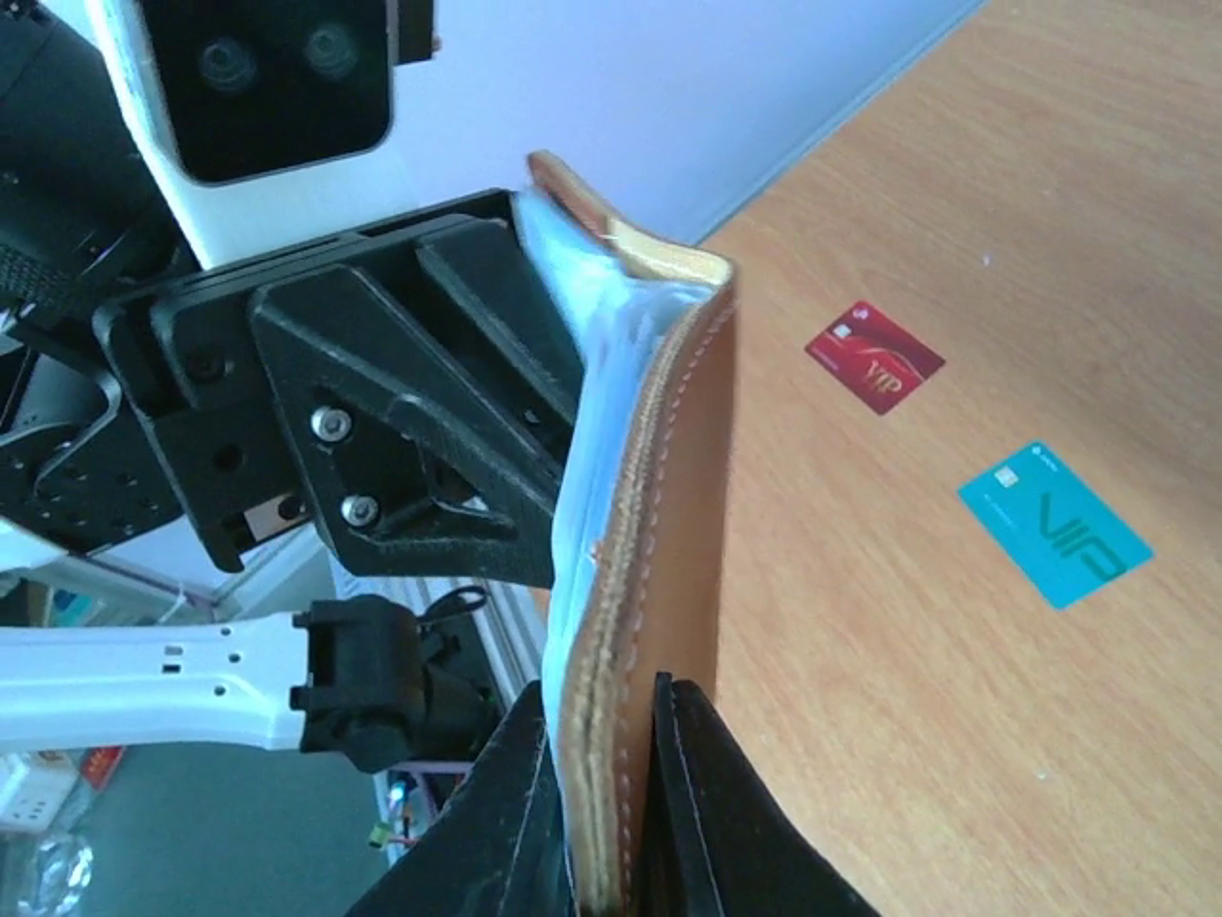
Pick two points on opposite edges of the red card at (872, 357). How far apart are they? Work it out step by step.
Actual span ≈ 5.4 cm
Edges: (846, 387), (900, 327)
Span in pixels = √((900 - 846)² + (387 - 327)²) = 81 px
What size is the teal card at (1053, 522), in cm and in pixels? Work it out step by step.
Actual span ≈ 8.1 cm
Edges: (1001, 464), (1106, 582)
Span in pixels = √((1106 - 1001)² + (582 - 464)²) = 158 px
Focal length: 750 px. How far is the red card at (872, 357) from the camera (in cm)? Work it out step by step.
Depth = focal length × actual span / span in pixels = 750 × 5.4 / 81 = 50.0 cm
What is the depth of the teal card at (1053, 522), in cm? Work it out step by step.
Depth = focal length × actual span / span in pixels = 750 × 8.1 / 158 = 38.4 cm
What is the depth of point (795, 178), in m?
0.619
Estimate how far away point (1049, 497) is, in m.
0.402
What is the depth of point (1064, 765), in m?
0.345
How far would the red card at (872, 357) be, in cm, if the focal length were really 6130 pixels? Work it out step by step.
Depth = focal length × actual span / span in pixels = 6130 × 5.4 / 81 = 408.7 cm
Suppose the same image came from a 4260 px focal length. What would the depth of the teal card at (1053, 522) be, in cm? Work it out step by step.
Depth = focal length × actual span / span in pixels = 4260 × 8.1 / 158 = 218.4 cm
